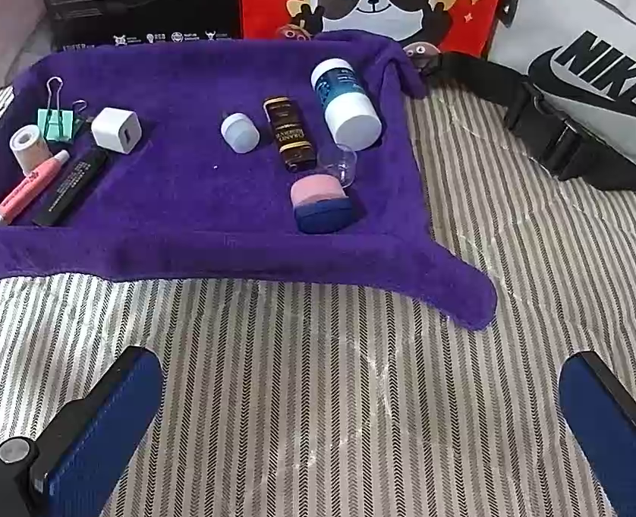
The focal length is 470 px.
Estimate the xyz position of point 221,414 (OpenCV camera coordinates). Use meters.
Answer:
(-0.053, 0.084, 0.237)

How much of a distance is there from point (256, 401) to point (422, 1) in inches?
13.17

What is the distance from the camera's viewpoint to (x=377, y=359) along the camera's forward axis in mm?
255

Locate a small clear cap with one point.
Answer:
[345,162]

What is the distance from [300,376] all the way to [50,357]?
0.510ft

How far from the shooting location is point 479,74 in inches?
14.69

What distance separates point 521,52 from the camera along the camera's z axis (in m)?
0.36

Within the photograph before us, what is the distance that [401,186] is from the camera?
0.927 ft

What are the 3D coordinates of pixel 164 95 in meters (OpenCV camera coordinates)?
(-0.136, -0.138, 0.372)

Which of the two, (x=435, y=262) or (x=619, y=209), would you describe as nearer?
(x=435, y=262)

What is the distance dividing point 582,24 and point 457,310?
0.26 meters

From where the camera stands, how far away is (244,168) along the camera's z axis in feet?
1.07

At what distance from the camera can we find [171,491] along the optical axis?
0.696 ft

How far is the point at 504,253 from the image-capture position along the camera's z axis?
0.29 m

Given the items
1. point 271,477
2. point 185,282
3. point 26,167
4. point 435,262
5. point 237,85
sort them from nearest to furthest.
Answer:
1. point 271,477
2. point 435,262
3. point 185,282
4. point 26,167
5. point 237,85

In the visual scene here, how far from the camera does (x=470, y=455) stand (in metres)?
0.22

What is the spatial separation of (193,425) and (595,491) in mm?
224
